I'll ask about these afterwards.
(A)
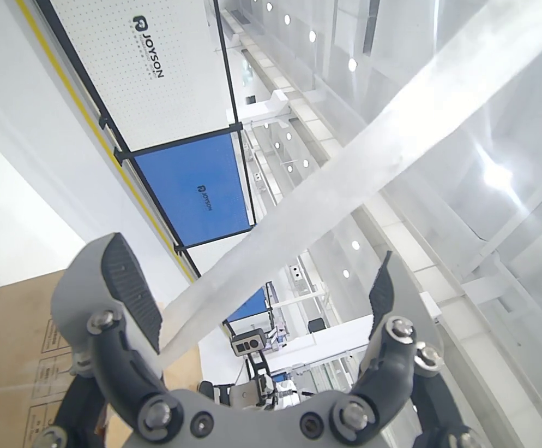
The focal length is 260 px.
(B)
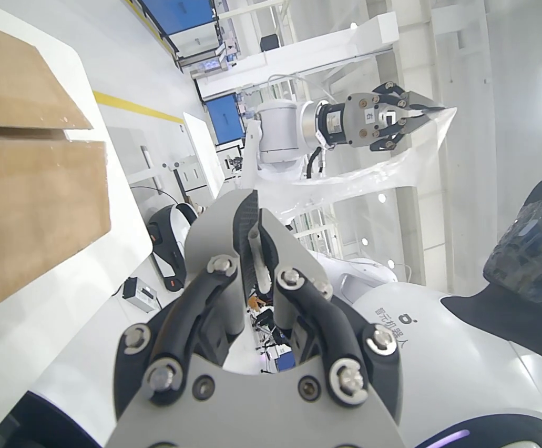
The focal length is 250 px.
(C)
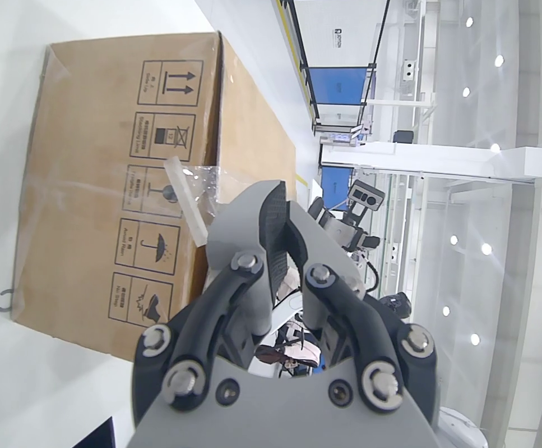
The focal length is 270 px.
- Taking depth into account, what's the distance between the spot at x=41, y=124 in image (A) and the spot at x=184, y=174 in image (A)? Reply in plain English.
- ~133 centimeters
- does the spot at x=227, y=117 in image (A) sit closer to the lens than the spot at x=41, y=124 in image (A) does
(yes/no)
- No
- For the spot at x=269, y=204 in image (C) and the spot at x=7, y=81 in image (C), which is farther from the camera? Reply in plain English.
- The spot at x=7, y=81 in image (C) is the more distant one.
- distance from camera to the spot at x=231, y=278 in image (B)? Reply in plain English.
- Its depth is about 9 centimeters.
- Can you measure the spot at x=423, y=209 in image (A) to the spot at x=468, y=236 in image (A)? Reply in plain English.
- It's about 117 centimeters.
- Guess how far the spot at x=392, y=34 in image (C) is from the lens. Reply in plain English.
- It's 503 centimeters away.
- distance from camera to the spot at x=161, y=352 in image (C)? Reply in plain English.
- The camera is 7 centimeters from the spot at x=161, y=352 in image (C).
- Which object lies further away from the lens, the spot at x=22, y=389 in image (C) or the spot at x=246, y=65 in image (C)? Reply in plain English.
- It would be the spot at x=246, y=65 in image (C).
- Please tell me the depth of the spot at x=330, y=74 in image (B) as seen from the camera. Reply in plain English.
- The spot at x=330, y=74 in image (B) sits about 642 centimeters away.
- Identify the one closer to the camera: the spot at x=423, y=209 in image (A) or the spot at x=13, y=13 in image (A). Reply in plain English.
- The spot at x=13, y=13 in image (A) is the nearer one.
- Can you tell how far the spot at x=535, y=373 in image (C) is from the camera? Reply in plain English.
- Close to 455 centimeters.
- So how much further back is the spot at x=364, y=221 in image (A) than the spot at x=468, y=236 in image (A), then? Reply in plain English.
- The spot at x=364, y=221 in image (A) sits 222 centimeters further back.
